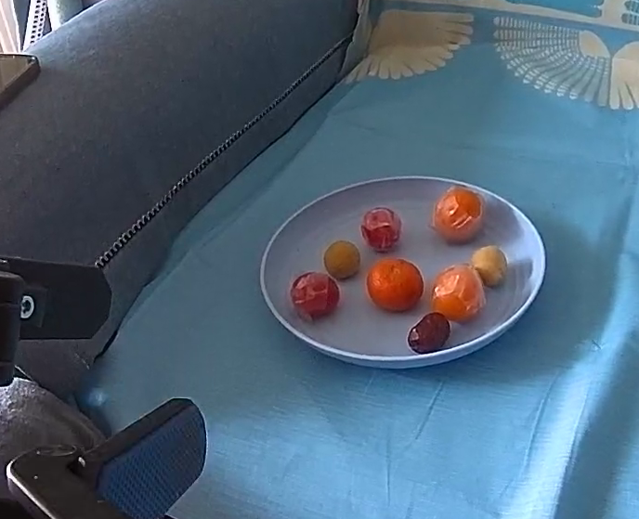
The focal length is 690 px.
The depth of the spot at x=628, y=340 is 41.2cm.
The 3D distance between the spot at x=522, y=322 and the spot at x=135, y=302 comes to 28.0cm.
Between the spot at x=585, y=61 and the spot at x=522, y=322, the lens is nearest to the spot at x=522, y=322.
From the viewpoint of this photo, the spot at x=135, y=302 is 50.9cm away.
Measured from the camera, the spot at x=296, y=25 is 70.3cm away.
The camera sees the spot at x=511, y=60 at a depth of 73.8cm.
